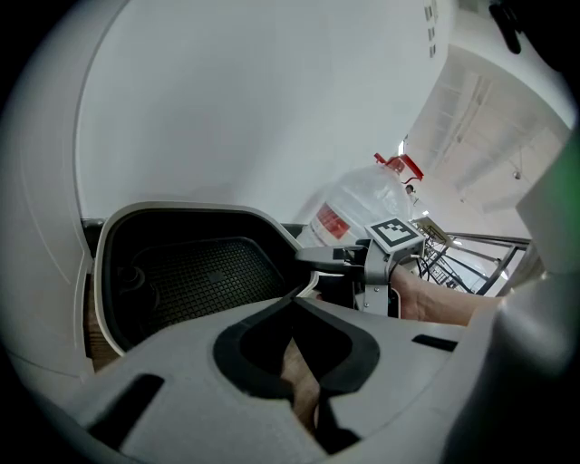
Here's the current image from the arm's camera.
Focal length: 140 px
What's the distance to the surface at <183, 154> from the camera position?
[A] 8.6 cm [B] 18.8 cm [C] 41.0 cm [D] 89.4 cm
[B]
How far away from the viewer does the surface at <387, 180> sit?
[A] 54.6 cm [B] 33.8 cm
[B]
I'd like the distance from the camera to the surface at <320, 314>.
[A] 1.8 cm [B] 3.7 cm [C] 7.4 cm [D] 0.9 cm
[C]
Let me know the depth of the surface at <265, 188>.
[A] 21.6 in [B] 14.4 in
[B]
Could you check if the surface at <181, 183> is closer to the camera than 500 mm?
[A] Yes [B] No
[A]
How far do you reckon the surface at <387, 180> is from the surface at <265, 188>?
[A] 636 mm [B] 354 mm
[B]
